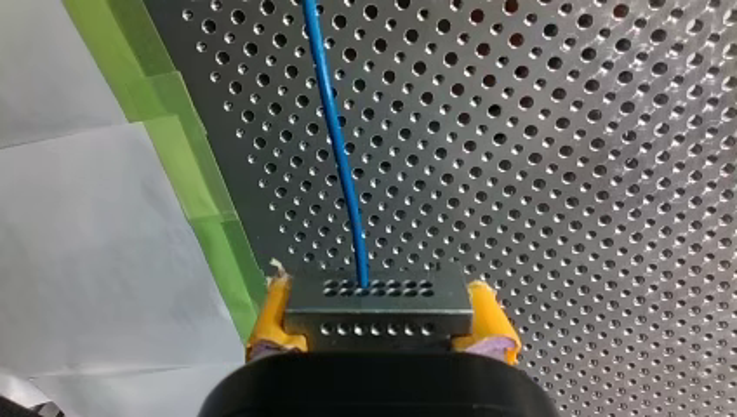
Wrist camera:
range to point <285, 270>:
42.4 centimetres
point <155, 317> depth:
47.8 centimetres
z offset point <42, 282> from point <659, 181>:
11.1 centimetres
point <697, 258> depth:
38.8 centimetres
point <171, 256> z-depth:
43.4 centimetres
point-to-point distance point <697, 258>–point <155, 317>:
45.1 centimetres
